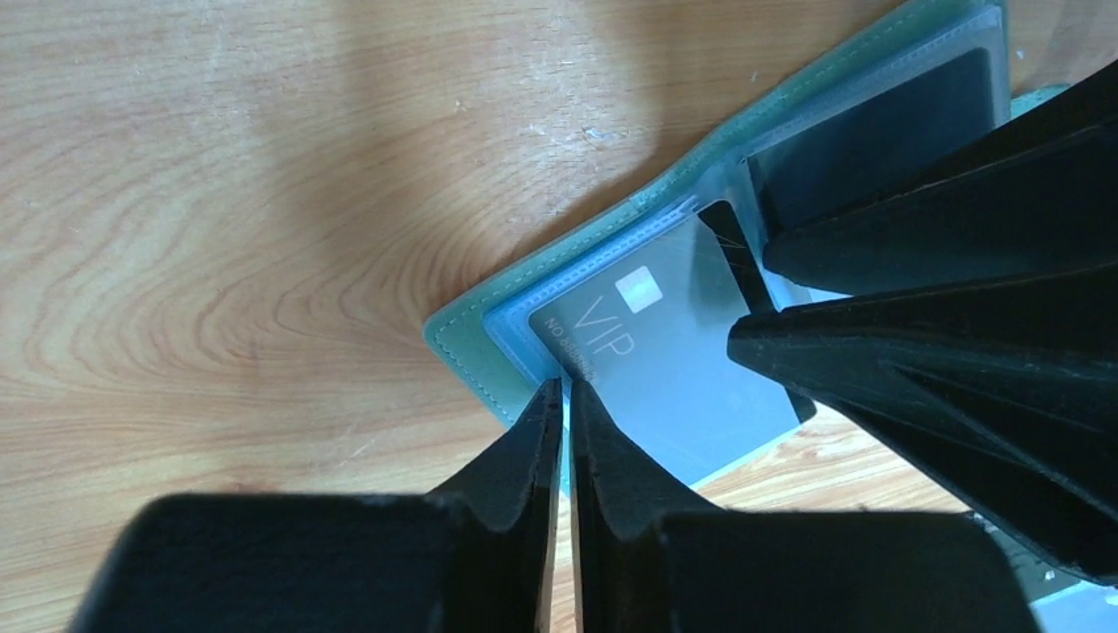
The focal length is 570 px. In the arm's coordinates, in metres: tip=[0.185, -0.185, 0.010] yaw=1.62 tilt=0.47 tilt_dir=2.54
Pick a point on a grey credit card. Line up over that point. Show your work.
Grey credit card: at (634, 329)
Going straight down, the gripper lands at: (556, 373)
Error right in the picture ≈ 0.017 m
Error up in the picture ≈ 0.018 m
Picture right, in the arm's axes = (cos(yaw), sin(yaw)) = (cos(1.62), sin(1.62)) = (-0.049, 0.999)
Picture up, in the arm's axes = (-sin(yaw), cos(yaw)) = (-0.999, -0.049)
Move = error right · picture right + error up · picture up = 0.017 · (-0.049, 0.999) + 0.018 · (-0.999, -0.049) = (-0.019, 0.016) m
Target = tip + move = (0.185, -0.185) + (-0.019, 0.016) = (0.166, -0.169) m
Length of the move = √((-0.019)² + 0.016²) = 0.025 m
Lined up to begin with (within 0.02 m)? 0.025 ≥ 0.02, so no
